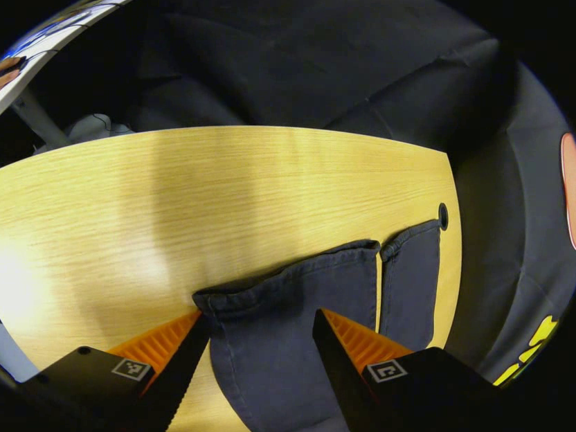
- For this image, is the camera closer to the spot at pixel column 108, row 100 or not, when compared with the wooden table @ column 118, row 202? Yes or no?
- no
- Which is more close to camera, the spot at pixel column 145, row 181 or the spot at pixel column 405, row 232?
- The spot at pixel column 145, row 181 is closer.
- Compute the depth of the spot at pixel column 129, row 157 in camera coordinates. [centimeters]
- Maybe 12 centimetres.
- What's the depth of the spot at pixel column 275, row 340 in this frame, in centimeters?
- The spot at pixel column 275, row 340 sits about 15 centimetres away.
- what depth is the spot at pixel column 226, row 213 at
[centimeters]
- Approximately 15 centimetres.
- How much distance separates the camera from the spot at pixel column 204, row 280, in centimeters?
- About 14 centimetres.
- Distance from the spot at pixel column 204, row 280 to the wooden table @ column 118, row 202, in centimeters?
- It comes to 8 centimetres.
